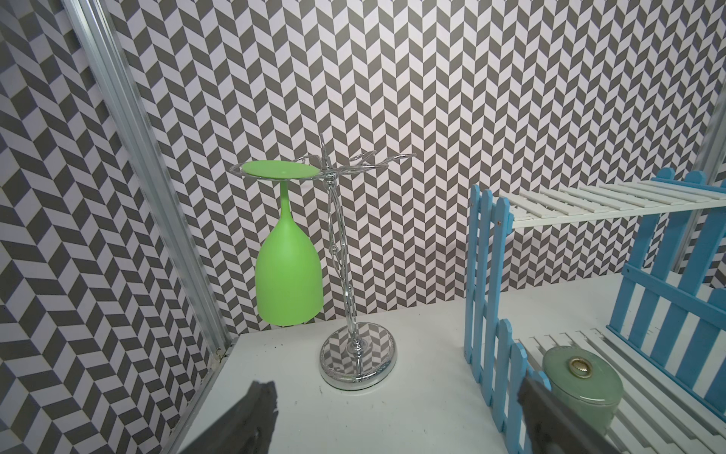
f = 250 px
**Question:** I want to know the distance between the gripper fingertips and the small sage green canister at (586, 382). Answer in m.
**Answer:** 0.331

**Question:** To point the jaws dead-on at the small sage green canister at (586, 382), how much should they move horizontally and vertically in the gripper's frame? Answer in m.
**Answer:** 0.238 to the right, 0.185 down

